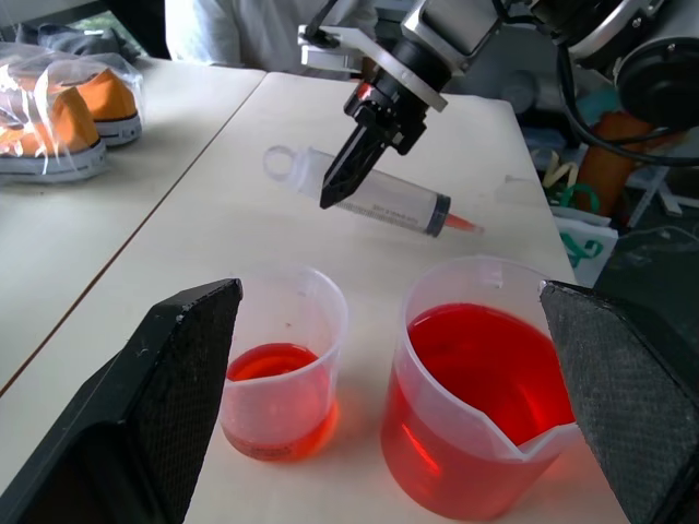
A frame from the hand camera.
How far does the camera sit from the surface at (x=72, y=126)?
39.1 cm

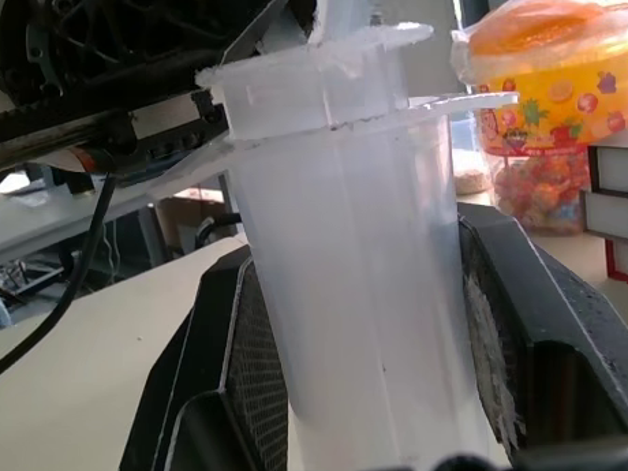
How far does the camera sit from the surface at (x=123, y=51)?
11.2 cm

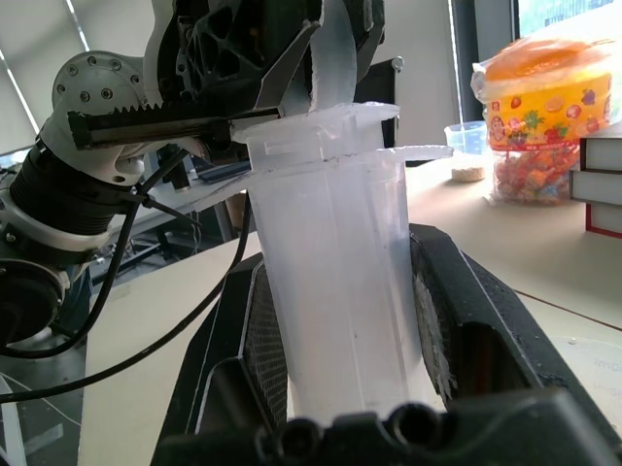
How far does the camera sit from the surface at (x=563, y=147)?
43.8 cm

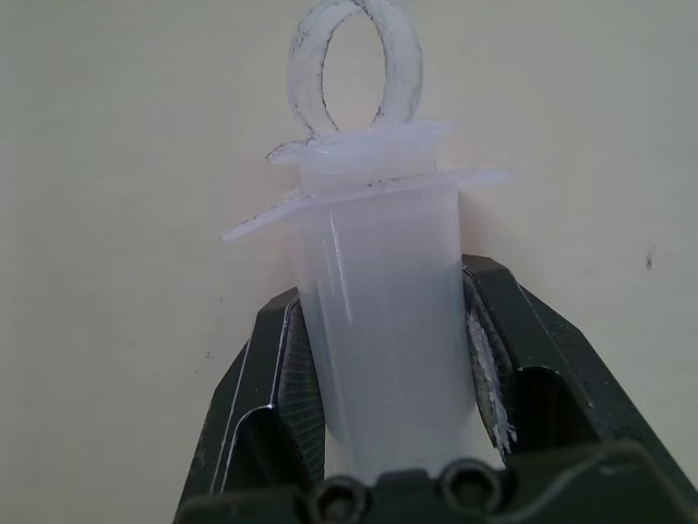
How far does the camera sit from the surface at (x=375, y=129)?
7.7 cm

